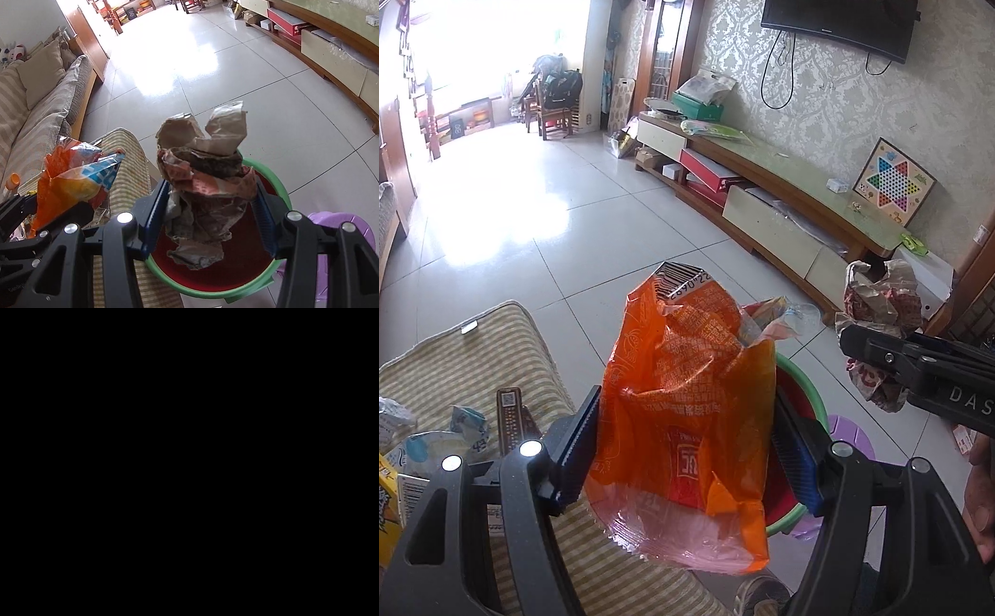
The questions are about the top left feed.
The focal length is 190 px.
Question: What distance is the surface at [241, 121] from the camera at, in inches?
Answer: About 3.3 in.

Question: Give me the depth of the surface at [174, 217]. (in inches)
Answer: About 3.9 in.

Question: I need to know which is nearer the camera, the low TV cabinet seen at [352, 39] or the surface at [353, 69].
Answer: The low TV cabinet seen at [352, 39].

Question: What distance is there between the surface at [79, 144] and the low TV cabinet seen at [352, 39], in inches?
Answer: About 37.8 in.

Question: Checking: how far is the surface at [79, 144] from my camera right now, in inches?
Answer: About 5.9 in.

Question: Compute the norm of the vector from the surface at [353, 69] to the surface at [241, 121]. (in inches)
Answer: About 36.7 in.

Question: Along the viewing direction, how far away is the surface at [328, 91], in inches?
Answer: About 31.7 in.

